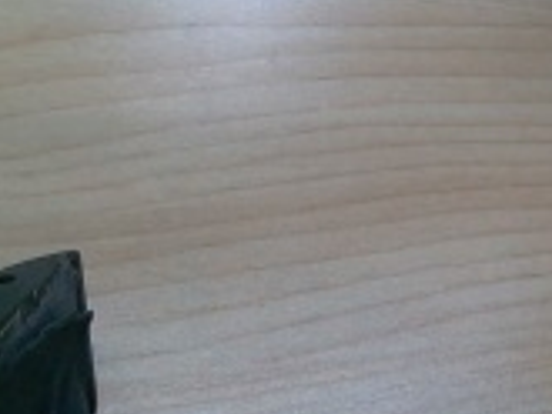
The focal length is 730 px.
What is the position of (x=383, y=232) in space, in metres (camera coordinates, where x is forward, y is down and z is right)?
(0.128, 0.005, 0.019)

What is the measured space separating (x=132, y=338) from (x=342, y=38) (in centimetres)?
8.3

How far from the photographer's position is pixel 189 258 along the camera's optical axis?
116 mm

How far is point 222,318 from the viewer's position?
111 millimetres

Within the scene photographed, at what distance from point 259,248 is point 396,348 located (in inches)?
1.09

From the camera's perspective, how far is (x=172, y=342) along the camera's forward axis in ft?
0.350

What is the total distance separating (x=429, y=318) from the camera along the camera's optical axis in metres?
0.120

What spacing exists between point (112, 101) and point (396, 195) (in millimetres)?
53

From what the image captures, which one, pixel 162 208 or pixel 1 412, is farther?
pixel 162 208

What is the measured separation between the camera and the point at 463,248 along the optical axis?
0.131 metres

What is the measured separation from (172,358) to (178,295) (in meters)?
0.011

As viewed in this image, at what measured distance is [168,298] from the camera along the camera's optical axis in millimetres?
111

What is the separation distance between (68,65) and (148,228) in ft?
0.119

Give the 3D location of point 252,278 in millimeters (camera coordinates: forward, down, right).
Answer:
(116, 12, -4)

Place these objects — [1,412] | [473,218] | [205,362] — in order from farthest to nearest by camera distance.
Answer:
[473,218] > [205,362] > [1,412]

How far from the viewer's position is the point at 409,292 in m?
0.122

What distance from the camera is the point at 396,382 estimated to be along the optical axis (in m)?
0.111

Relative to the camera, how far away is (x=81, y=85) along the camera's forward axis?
5.18 inches

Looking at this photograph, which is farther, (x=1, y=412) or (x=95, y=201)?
(x=95, y=201)

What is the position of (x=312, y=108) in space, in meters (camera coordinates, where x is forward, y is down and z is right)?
(0.142, -0.019, 0.007)

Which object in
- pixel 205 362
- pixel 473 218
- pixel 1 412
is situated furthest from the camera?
pixel 473 218

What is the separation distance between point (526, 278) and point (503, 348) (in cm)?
1.7
